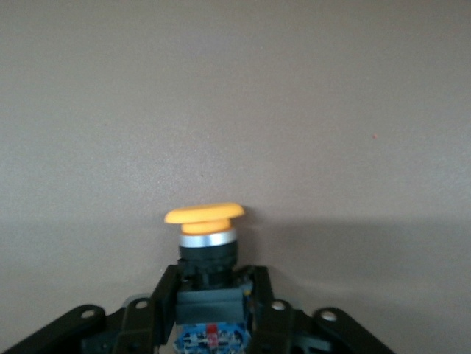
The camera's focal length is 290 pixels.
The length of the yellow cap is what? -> 35 millimeters.
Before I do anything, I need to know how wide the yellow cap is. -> 15 millimeters.
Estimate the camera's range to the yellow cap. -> 139 millimeters.
